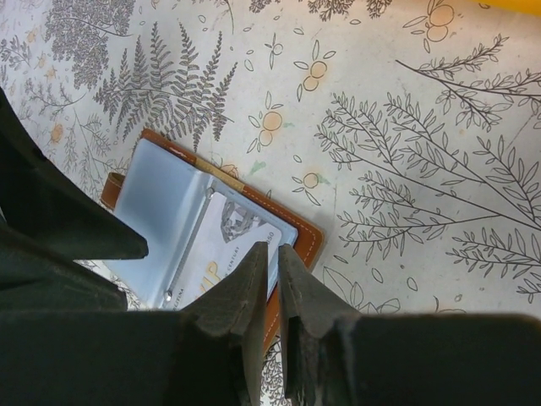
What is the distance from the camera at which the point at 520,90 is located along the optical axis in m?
0.14

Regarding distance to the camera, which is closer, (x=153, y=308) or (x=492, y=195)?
(x=492, y=195)

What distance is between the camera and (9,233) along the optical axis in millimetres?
157

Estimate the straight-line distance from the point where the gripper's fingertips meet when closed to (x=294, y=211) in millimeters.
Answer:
47

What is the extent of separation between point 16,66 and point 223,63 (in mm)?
321

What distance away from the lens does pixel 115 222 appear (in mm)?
209

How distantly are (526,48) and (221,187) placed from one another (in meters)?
0.15

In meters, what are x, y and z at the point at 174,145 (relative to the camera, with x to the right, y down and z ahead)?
(-0.065, -0.039, 0.247)

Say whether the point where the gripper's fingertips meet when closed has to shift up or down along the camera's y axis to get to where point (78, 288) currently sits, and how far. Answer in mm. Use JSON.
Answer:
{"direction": "down", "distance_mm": 19}

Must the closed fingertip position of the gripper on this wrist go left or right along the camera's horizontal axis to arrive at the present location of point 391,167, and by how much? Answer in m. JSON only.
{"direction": "right", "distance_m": 0.054}

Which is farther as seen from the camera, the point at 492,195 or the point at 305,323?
the point at 492,195

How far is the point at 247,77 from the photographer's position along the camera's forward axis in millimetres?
218

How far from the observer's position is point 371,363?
33mm

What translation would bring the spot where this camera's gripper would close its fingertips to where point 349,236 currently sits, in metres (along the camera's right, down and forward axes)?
(0.037, -0.004, 0.024)

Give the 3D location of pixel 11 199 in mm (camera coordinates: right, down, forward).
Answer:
(-141, -2, 198)

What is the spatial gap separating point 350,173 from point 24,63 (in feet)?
1.33

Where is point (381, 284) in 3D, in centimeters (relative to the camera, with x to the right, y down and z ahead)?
(5.0, 3.7, 16.3)

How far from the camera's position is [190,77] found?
9.70 inches

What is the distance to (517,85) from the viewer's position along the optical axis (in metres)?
0.14

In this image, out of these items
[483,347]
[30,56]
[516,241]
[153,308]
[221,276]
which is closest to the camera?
[483,347]

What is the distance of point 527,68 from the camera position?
139mm

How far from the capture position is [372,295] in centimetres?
16.5

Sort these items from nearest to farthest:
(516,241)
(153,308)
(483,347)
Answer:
(483,347), (516,241), (153,308)

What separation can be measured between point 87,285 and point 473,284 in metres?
0.17

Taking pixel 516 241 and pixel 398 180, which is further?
pixel 398 180

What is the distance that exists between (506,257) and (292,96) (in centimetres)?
12.7

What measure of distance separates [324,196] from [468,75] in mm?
81
